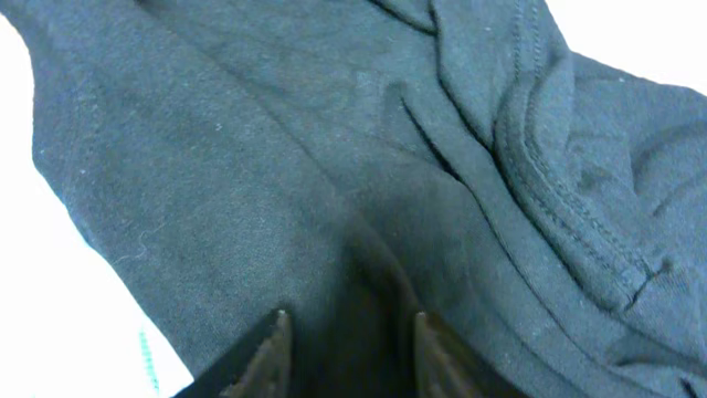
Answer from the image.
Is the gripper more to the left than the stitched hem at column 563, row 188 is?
Yes.
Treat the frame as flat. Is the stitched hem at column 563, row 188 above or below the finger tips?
The stitched hem at column 563, row 188 appears above the finger tips in the frame.
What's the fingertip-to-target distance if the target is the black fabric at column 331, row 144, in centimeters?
I'd put it at 5.3 centimeters.
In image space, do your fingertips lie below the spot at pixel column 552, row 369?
No.
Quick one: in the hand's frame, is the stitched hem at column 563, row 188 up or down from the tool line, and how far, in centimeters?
The gripper should go 3.1 centimeters up.
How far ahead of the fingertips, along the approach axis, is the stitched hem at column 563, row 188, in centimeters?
2.2 centimeters more.
